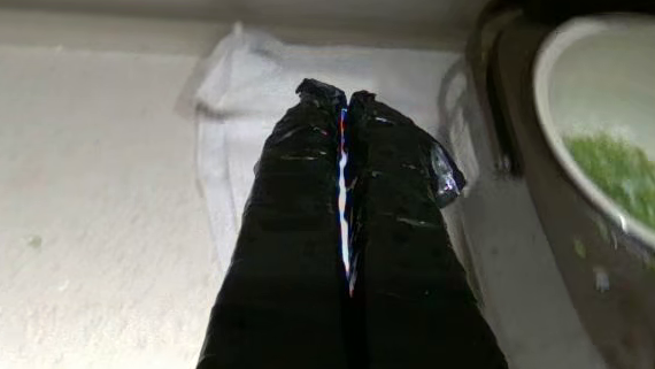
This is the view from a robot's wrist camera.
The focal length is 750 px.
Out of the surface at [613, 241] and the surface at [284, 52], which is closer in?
the surface at [613, 241]
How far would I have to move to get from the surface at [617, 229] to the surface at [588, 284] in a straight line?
4.8 centimeters
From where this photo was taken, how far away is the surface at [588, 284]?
45.1 centimeters
